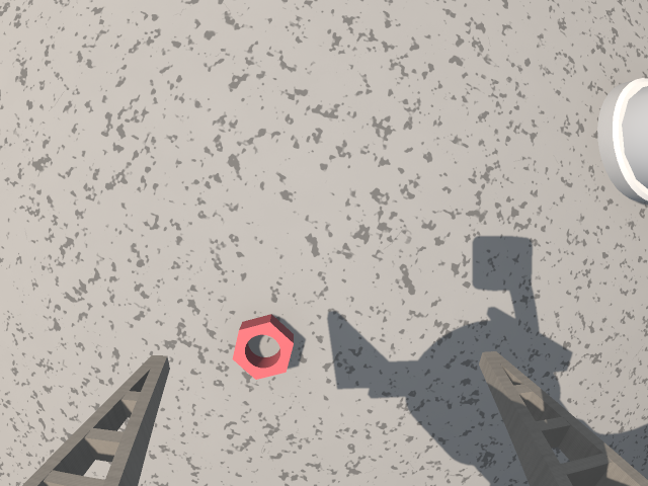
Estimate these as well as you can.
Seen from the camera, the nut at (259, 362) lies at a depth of 10 in.
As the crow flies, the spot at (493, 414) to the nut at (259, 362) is 7 in.
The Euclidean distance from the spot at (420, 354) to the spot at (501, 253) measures 3 in.
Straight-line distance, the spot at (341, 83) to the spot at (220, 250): 5 in.
